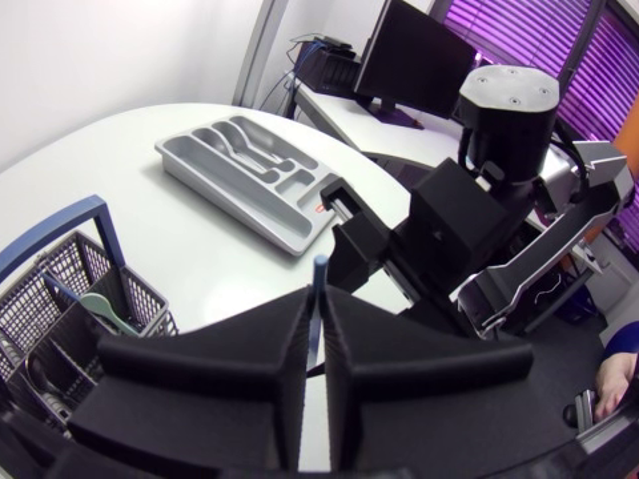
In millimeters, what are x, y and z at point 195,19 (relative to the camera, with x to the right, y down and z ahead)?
(-394, -684, 701)

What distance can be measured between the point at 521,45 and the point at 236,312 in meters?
2.60

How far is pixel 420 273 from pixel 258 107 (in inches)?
53.36

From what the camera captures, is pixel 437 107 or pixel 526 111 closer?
pixel 526 111

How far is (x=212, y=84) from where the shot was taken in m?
1.03

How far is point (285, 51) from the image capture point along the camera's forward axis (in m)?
1.44

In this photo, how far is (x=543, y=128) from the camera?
11.7 cm

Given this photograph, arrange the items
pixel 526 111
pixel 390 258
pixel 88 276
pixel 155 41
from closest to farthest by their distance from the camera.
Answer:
1. pixel 526 111
2. pixel 390 258
3. pixel 88 276
4. pixel 155 41

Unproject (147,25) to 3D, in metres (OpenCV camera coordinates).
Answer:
(-0.465, -0.562, 0.557)

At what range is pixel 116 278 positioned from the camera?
25.5 centimetres

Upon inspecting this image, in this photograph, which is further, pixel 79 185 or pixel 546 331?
pixel 546 331

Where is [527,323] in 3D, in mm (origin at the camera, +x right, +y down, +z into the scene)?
(1371, 586, 1598)

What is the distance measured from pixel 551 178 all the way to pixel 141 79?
37.23 inches

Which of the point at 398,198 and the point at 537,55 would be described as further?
the point at 537,55

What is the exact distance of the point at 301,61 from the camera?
1214mm

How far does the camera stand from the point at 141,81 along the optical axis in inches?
26.64

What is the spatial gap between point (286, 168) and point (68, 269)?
49.5 centimetres

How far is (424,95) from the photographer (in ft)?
4.16

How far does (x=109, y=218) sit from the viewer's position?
0.672ft

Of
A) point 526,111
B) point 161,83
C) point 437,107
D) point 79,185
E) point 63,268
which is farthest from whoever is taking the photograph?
point 437,107

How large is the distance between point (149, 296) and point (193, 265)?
174 millimetres

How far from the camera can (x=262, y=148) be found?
72.0 centimetres

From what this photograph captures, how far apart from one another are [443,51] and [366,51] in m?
0.43
